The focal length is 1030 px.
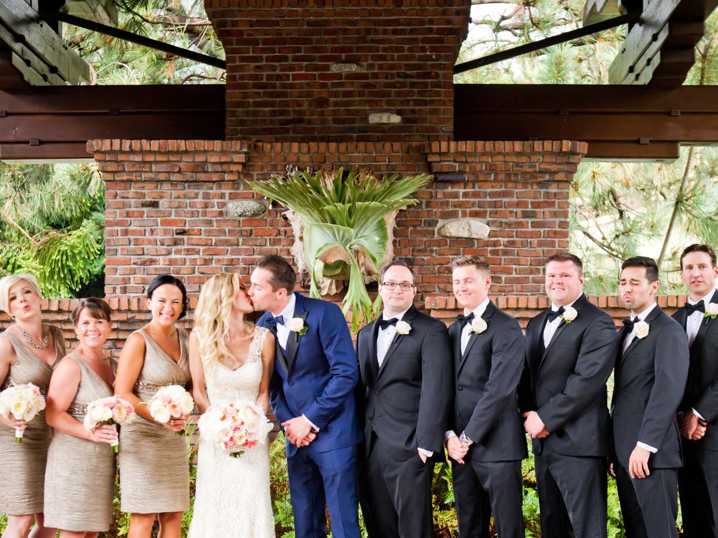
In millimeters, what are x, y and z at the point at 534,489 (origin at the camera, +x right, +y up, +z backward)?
(1266, -1590, -7321)

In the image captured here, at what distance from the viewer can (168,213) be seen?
9.67m

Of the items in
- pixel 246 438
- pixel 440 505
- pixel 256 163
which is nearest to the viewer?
pixel 246 438

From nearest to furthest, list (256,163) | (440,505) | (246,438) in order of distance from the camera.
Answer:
(246,438), (440,505), (256,163)

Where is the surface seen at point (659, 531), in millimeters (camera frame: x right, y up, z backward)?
(1637, -1429, -5494)

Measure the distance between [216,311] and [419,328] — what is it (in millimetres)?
1146

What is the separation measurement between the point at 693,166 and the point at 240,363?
40.4ft

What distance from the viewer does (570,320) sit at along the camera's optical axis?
18.8ft

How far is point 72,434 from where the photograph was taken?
5.71 metres

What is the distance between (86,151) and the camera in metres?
11.1

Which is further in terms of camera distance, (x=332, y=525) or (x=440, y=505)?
(x=440, y=505)

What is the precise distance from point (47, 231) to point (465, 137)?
499 inches

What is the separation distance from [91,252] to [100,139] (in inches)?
559

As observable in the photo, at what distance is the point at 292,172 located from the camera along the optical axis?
953 centimetres

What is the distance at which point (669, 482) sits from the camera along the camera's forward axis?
5544 mm

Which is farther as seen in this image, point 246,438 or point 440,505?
point 440,505

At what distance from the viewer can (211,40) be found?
17.8 meters

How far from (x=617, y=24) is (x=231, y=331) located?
6348 mm

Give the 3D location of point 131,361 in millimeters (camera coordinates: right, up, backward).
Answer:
(-1285, -527, -5853)

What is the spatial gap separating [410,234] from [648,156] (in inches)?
120

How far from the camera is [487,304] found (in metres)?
5.89

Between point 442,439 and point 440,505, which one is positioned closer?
point 442,439

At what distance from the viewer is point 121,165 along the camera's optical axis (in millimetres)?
9670
